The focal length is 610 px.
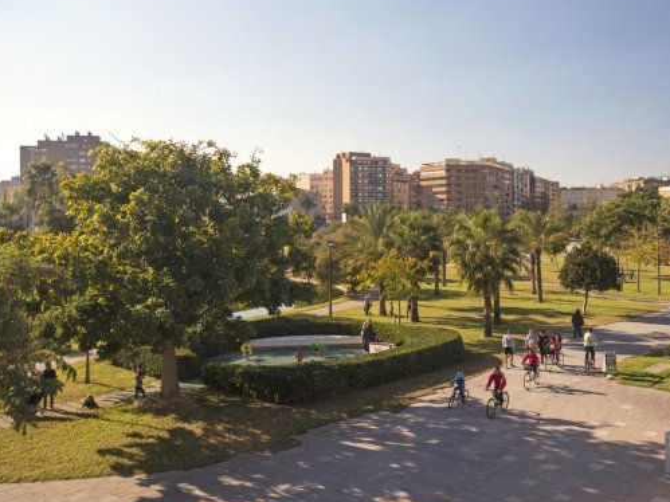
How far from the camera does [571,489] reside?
44.0ft

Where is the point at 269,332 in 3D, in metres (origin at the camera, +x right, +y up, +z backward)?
(-3.51, -4.44, -34.48)

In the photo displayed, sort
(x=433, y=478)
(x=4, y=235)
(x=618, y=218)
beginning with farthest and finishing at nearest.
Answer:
(x=618, y=218)
(x=4, y=235)
(x=433, y=478)

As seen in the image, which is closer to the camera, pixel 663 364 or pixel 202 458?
pixel 202 458

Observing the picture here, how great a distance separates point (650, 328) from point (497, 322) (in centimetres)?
882

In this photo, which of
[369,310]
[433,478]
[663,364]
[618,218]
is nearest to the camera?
[433,478]

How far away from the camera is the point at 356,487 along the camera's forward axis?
1438 centimetres

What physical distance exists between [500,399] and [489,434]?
2109 millimetres

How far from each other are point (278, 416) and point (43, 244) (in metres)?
8.88

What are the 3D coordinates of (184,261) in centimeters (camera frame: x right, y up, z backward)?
(-448, -28, -1915)

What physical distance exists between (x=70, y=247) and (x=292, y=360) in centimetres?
1365

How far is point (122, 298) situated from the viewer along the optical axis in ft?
62.3

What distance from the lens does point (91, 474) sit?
16.2 metres

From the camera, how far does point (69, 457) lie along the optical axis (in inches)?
686

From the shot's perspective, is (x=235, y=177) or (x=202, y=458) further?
(x=235, y=177)

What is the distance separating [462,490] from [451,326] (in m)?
23.1

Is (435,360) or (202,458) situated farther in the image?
(435,360)

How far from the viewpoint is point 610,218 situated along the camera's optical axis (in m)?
71.7

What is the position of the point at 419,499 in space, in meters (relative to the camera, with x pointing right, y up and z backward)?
(1.89, -5.45, -13.51)

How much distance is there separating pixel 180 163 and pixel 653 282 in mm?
52088

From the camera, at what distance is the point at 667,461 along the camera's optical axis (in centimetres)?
1377

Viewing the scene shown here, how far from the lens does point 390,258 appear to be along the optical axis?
1371 inches

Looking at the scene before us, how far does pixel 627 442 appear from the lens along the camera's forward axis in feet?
52.9
